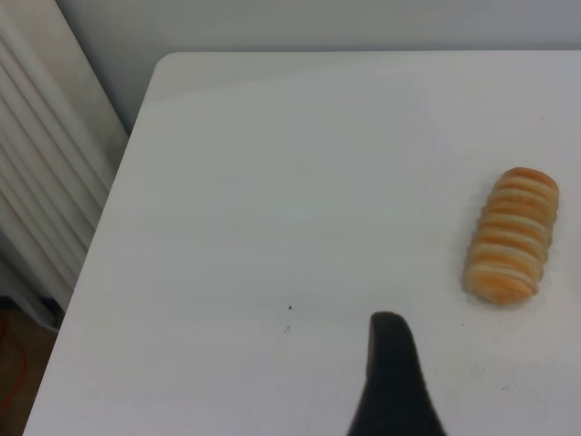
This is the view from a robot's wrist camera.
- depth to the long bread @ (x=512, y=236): 0.503 metres
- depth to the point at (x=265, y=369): 0.493 metres
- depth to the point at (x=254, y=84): 0.718 metres
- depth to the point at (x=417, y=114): 0.657 metres
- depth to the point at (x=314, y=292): 0.534 metres
